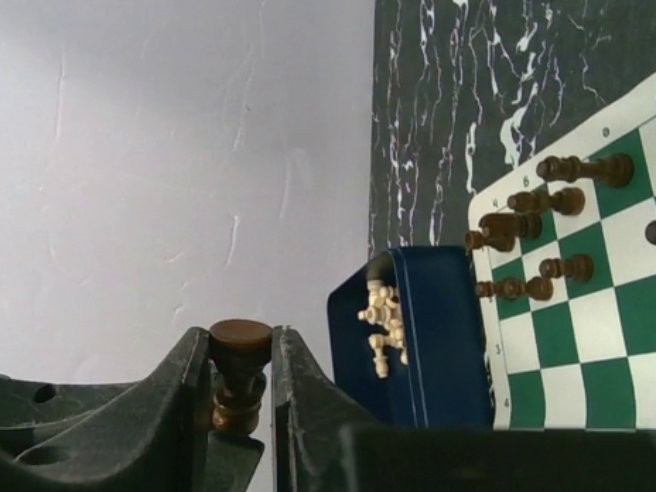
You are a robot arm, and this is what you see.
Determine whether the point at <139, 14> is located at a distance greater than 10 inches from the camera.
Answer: yes
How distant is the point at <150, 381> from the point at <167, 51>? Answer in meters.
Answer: 0.60 meters
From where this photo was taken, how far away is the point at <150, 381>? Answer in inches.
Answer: 4 inches
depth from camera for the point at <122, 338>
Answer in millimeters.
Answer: 658 millimeters
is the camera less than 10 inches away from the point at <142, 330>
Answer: no
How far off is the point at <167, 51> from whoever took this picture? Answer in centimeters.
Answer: 64 centimeters
